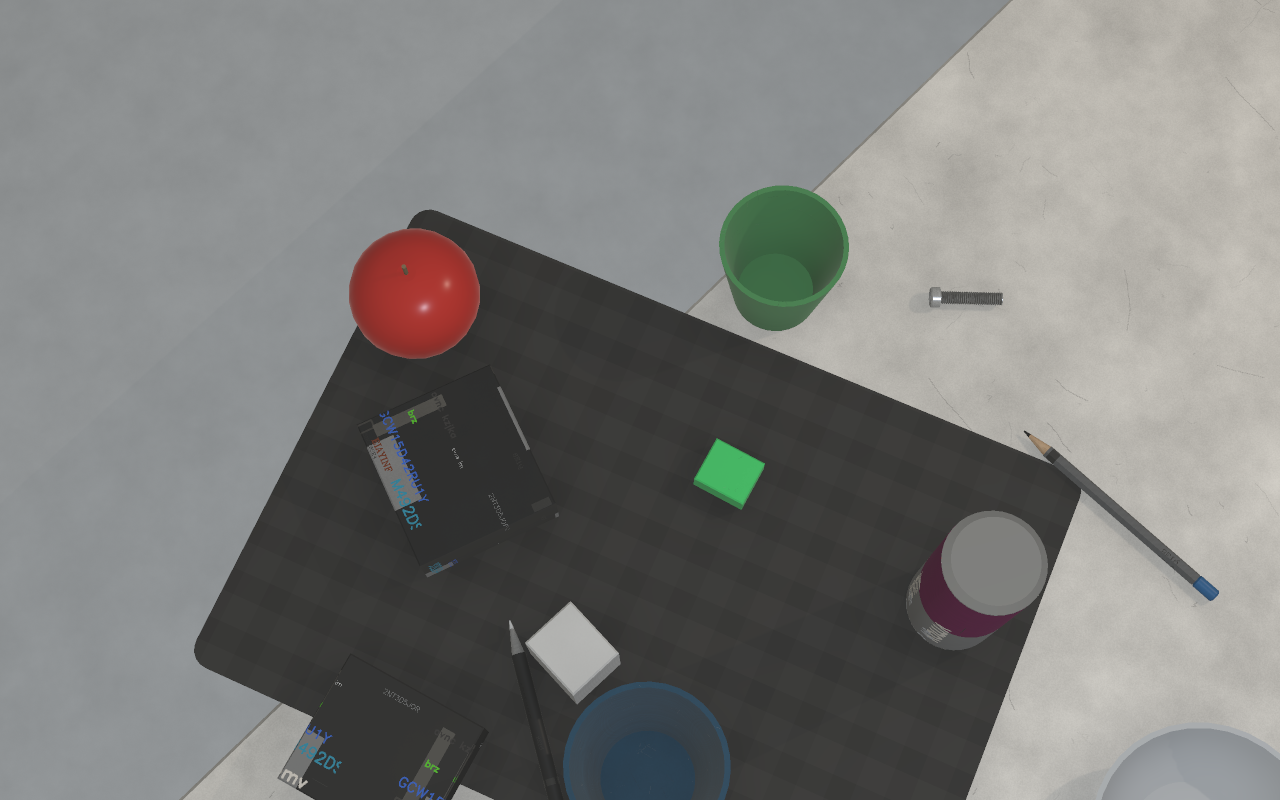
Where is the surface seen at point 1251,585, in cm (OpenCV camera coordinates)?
(35.1, 10.7, 97.8)

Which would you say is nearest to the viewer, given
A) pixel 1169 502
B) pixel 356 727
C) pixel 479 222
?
pixel 356 727

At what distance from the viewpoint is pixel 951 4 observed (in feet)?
6.44

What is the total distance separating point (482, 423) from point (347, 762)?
201mm

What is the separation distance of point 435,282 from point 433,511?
129 mm

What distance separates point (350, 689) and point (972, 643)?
0.34 metres

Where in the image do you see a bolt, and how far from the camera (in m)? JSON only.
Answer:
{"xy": [963, 297], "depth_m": 1.019}

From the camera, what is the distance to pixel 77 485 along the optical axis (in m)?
1.81

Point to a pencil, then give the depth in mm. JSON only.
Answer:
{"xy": [1126, 519], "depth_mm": 982}

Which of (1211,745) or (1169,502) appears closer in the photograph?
(1211,745)

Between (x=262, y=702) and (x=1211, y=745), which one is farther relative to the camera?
(x=262, y=702)

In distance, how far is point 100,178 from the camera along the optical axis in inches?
75.25

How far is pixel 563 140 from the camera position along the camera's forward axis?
6.296 ft

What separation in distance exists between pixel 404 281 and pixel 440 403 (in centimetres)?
7.3

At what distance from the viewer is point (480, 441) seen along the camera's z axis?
0.97 meters

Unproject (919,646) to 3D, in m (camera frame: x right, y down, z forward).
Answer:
(0.159, 0.140, 0.968)

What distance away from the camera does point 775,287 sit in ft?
3.37

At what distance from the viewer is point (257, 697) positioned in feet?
5.74

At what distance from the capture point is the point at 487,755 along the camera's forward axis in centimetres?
95.4
